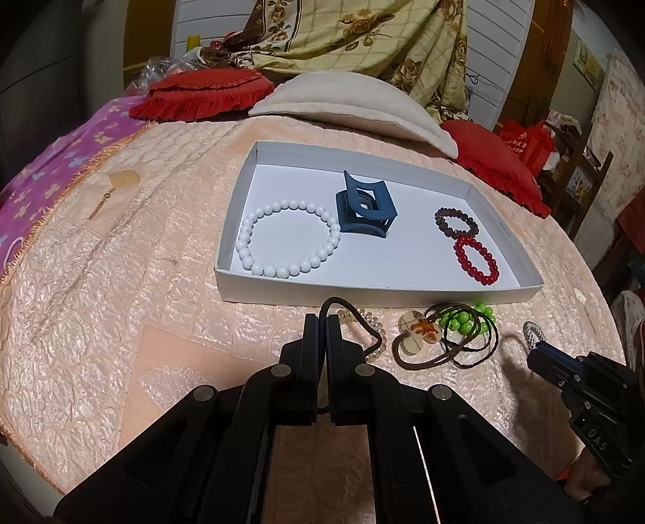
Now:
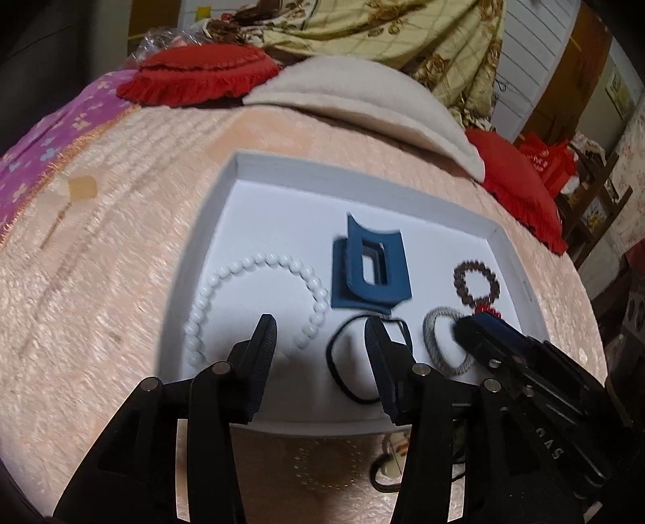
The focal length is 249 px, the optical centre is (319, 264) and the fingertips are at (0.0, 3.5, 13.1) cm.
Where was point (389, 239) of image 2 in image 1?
[376, 185]
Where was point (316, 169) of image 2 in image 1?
[317, 149]
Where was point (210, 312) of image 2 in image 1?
[252, 236]
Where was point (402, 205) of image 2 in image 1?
[386, 173]
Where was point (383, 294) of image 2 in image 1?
[377, 214]
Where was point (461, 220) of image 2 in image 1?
[439, 183]
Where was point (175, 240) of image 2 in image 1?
[216, 200]
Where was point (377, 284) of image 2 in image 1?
[371, 210]
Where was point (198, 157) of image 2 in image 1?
[225, 150]
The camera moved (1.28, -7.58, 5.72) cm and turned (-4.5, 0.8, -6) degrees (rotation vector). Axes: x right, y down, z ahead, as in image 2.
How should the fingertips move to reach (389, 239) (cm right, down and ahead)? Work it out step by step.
Match in image 1: (376, 185)
Lens distortion: small
Without the rotation = (376, 185) rotated by (4.5, -0.8, 6) degrees = (383, 170)
Parallax in y = 170 - 239 = -69 px
Pixels from centre = 170 - 264 = -94 px
Depth = (focal length * move down - pixels from centre * move ahead) / parallax = (249 * (-7.58) - (-94) * 5.72) / (-69) = (-1887.42 - (-537.68)) / (-69) = -1349.74 / (-69) = 19.6 cm
Right of the camera ~ 5.7 cm
Down from the camera ~ -2.0 cm
Offset = (right, down, depth) - fingertips = (5.7, -2.0, 19.6) - (0.0, 3.5, 13.1) = (5.7, -5.5, 6.5) cm
If I closed now, would that point be between the fingertips? no
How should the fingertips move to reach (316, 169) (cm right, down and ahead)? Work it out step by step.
Match in image 1: (317, 149)
Lens distortion: too large to triangulate
Depth ~ 22.3 cm
Right of the camera ~ -0.2 cm
Down from the camera ~ -9.0 cm
Offset = (right, down, depth) - fingertips = (-0.2, -9.0, 22.3) - (0.0, 3.5, 13.1) = (-0.2, -12.5, 9.2) cm
If I closed now, would that point be between the fingertips? no
